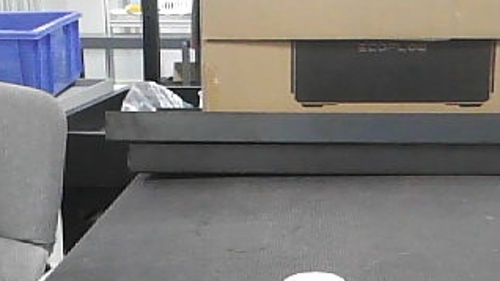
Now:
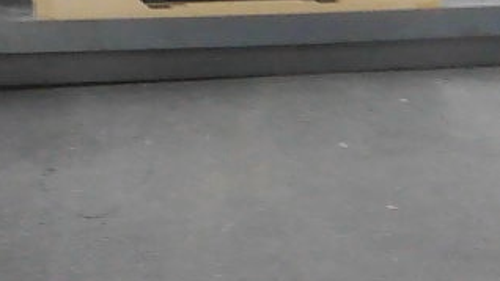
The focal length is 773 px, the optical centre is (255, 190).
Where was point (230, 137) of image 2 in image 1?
[375, 210]
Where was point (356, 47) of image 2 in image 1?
[499, 150]
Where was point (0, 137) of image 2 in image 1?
[161, 204]
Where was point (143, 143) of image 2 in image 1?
[292, 210]
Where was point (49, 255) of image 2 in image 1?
[202, 272]
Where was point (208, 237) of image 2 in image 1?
[355, 268]
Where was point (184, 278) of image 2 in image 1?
out of view
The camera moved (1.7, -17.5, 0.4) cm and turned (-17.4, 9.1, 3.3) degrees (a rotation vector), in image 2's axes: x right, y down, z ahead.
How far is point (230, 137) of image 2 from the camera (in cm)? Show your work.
In image 1: (375, 210)
Lens distortion: small
Corrected for the turn = (375, 210) rotated by (17.4, -9.1, -3.3) degrees = (247, -33)
Disparity in y = -33 − 137 = -170 px
Pixels from centre = -33 − 190 = -223 px
Depth = (focal length × move down − pixels from centre × move ahead) ÷ disparity = (773 × (-17.5) − (-223) × 0.4) ÷ (-170) = (-13527.5 − (-89.2)) ÷ (-170) = -13438.3 ÷ (-170) = 79.0 cm
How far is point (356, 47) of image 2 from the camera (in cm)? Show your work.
In image 1: (499, 150)
Lens distortion: small
Corrected for the turn = (499, 150) rotated by (17.4, -9.1, -3.3) degrees = (370, -102)
Disparity in y = -102 − 47 = -149 px
Pixels from centre = -102 − 190 = -292 px
Depth = (focal length × move down − pixels from centre × move ahead) ÷ disparity = (773 × (-17.5) − (-292) × 0.4) ÷ (-149) = (-13527.5 − (-116.8)) ÷ (-149) = -13410.7 ÷ (-149) = 90.0 cm
